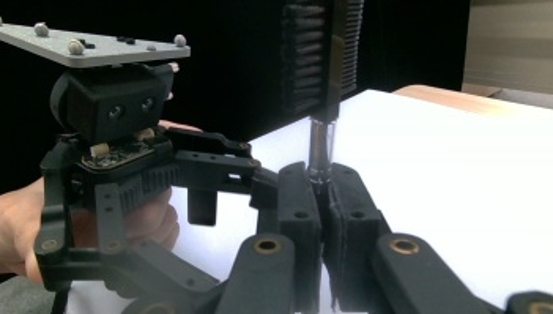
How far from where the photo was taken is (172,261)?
126mm

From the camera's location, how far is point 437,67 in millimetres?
1215

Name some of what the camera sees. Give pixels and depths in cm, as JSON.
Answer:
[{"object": "slim comb-like brush", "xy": [325, 48], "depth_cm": 8.3}]

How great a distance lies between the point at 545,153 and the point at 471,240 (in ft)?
0.496

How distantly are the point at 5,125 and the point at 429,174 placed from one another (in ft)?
2.752

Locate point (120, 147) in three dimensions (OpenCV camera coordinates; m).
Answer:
(-0.085, -0.005, 0.188)

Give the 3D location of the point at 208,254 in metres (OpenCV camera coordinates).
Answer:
(-0.063, 0.092, 0.319)

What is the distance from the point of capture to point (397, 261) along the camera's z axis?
6.5 centimetres

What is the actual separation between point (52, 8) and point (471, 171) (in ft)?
2.708

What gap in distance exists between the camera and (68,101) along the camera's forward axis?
0.175 metres

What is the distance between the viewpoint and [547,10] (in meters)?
1.200

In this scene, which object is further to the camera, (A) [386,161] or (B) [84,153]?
(A) [386,161]

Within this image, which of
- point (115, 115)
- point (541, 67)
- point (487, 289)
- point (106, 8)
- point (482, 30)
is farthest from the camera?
point (482, 30)

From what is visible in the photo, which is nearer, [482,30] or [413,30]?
[413,30]

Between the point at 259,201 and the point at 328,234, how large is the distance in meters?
0.114

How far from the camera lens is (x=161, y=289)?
0.119 meters

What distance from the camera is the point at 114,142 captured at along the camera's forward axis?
19.0 cm

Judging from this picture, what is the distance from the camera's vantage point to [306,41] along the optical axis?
8.1 cm
